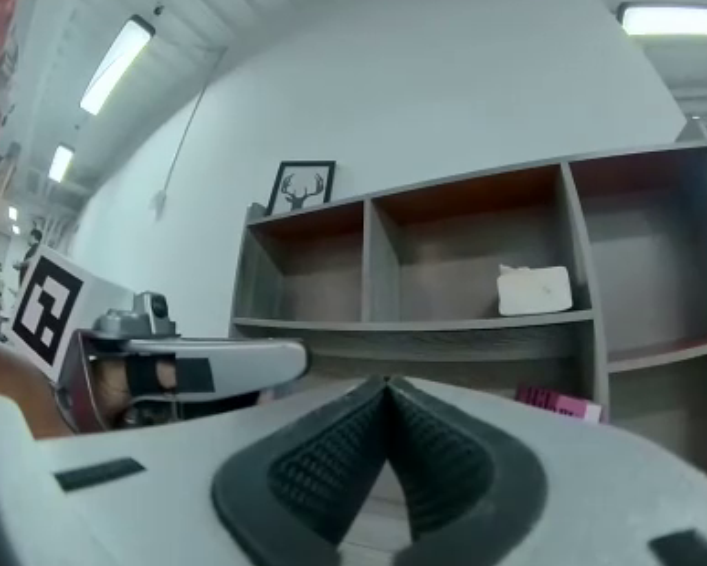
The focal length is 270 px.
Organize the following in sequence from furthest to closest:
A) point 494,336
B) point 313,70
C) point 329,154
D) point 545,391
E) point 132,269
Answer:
point 132,269, point 313,70, point 329,154, point 494,336, point 545,391

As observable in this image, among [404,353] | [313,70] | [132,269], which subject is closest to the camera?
[404,353]

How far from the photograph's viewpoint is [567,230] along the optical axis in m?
0.321

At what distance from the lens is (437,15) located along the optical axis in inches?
24.34

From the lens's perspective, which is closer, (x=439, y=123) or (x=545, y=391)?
(x=545, y=391)

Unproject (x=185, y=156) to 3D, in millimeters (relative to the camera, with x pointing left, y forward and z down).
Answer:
(908, 1268, -638)

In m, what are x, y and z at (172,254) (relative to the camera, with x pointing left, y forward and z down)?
(0.768, 1.080, -0.100)

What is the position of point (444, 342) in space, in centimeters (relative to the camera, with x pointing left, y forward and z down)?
(-15.4, 45.7, 10.5)

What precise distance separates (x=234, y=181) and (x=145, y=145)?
1.760 m

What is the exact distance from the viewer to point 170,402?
0.145 m

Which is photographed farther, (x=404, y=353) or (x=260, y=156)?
(x=260, y=156)

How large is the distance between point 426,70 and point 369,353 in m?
0.734

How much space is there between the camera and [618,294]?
32.8cm

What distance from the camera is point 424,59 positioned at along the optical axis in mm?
609

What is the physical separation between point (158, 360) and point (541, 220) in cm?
53.1

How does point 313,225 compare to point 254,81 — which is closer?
point 313,225

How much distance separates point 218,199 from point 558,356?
1108mm

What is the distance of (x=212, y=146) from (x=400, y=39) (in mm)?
926

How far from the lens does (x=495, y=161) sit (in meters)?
0.473

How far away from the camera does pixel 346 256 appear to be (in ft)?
1.968

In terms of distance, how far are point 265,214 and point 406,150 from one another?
1.208 feet

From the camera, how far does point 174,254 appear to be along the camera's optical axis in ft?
3.504

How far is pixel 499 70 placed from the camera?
1.607ft
